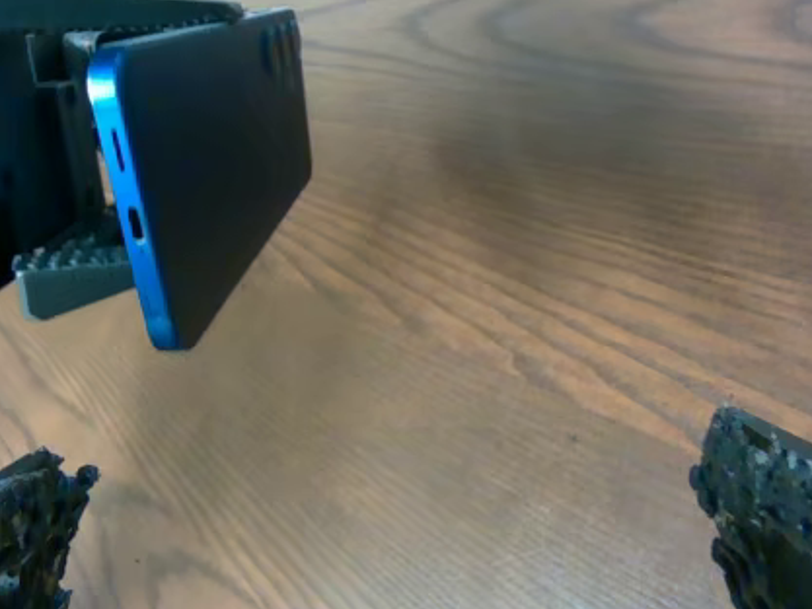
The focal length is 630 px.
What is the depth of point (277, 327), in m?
0.458
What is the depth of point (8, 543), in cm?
8.1
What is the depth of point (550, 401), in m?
0.315
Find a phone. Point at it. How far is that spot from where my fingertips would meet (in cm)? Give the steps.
Where the fingertips would meet: at (358, 489), depth ≈ 9.5 cm
Phone: at (195, 86), depth ≈ 16.2 cm
Ahead = object depth − fingertip depth = 16.2 − 9.5 = 6.7 cm
Right of the fingertips ≈ -4.2 cm
Down from the fingertips ≈ -7.9 cm
Total distance = √(ahead² + right² + down²) = √(6.7² + (-4.2)² + (-7.9)²) = 11.2 cm
